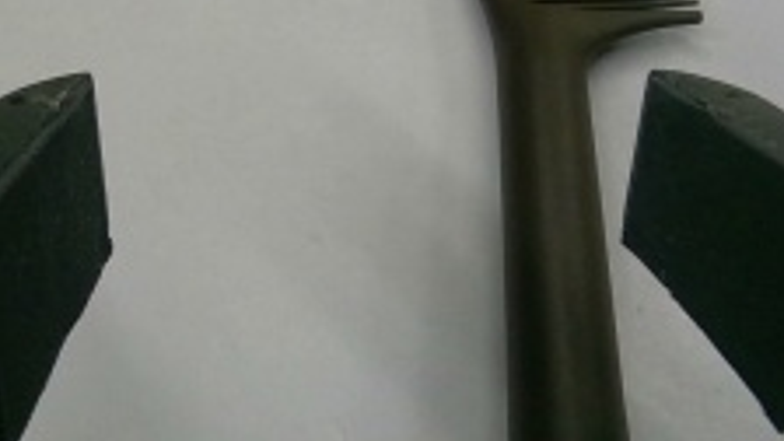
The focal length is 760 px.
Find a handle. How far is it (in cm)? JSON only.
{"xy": [568, 432], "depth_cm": 11.8}
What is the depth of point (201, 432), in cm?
14.9
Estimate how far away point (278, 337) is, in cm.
15.6
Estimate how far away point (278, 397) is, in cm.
14.9
